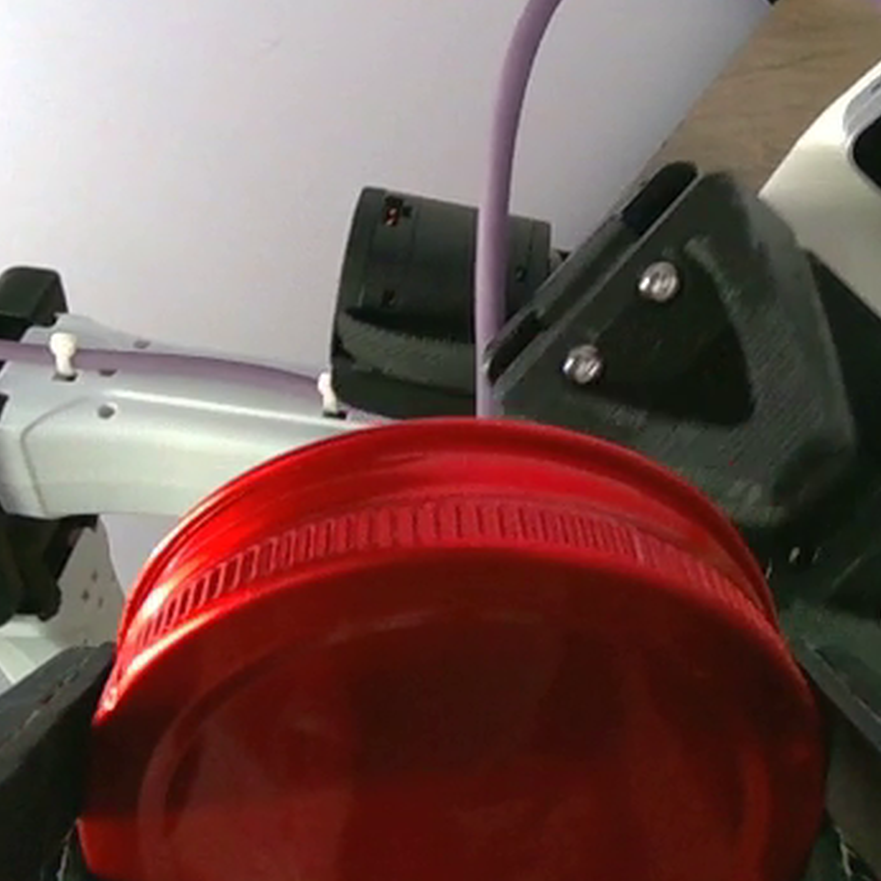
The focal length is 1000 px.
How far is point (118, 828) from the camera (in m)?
0.081
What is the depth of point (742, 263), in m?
0.176
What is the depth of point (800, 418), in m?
0.138
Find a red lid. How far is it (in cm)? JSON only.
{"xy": [457, 688], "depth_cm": 7.6}
